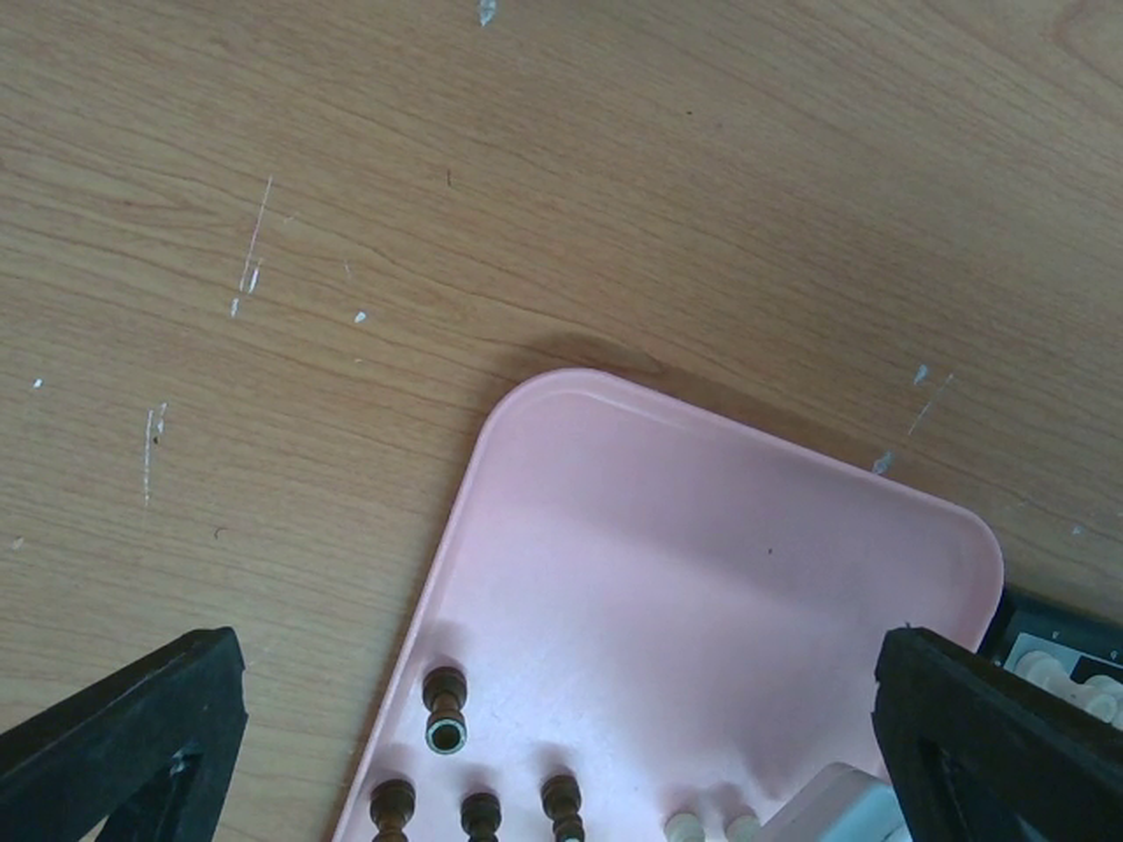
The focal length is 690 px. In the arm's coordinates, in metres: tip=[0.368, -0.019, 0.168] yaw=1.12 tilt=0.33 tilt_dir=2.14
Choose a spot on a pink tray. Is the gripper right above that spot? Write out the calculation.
Pink tray: at (664, 595)
Spot straight below the gripper: (485, 460)
Offset right in the image ≈ 0.069 m
Offset up in the image ≈ -0.057 m
Image right, in the arm's axes = (cos(yaw), sin(yaw)) = (cos(1.12), sin(1.12)) = (0.436, 0.900)
Image up, in the arm's axes = (-sin(yaw), cos(yaw)) = (-0.900, 0.436)
Move = offset right · image right + offset up · image up = 0.069 · (0.436, 0.900) + (-0.057) · (-0.900, 0.436) = (0.081, 0.037) m
Goal = tip + move = (0.368, -0.019) + (0.081, 0.037) = (0.449, 0.018) m
Length of the move = √(0.081² + 0.037²) = 0.089 m
Lined up (within 0.02 m)? 0.089 ≥ 0.02, so no
